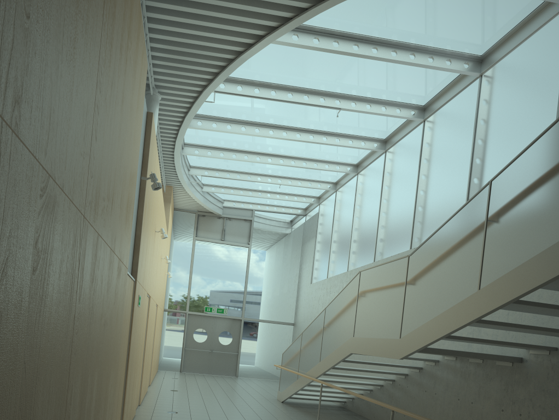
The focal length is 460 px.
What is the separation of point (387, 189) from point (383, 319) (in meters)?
5.28

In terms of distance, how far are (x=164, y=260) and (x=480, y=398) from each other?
9.47 metres

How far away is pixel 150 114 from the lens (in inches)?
248

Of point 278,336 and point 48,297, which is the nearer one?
point 48,297

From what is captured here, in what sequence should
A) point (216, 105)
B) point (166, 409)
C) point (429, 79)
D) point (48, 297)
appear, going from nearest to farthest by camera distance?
point (48, 297) < point (166, 409) < point (429, 79) < point (216, 105)

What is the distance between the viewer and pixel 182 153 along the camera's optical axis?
39.6 feet

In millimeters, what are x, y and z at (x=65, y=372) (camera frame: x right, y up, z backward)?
(-1132, -825, -2319)

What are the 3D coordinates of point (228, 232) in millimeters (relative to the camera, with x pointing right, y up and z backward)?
(-1830, -801, -17134)

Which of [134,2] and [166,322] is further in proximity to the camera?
[166,322]

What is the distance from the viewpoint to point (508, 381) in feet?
18.2

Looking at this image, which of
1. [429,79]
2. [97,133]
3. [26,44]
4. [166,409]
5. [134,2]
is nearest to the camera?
[26,44]

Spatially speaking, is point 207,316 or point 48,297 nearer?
point 48,297

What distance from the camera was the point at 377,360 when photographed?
9.30 m

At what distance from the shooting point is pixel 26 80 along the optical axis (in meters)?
1.70

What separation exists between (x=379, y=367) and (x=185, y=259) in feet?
30.3

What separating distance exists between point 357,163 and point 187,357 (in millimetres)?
8616

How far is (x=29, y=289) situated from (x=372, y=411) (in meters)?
8.70

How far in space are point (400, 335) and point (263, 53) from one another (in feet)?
16.4

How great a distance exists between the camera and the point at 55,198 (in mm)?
2069

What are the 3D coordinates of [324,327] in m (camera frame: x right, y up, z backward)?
(0.82, -2.09, -8.29)

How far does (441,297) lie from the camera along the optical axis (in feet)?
15.5

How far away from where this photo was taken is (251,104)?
9.94 metres

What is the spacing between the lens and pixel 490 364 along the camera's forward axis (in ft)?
19.5
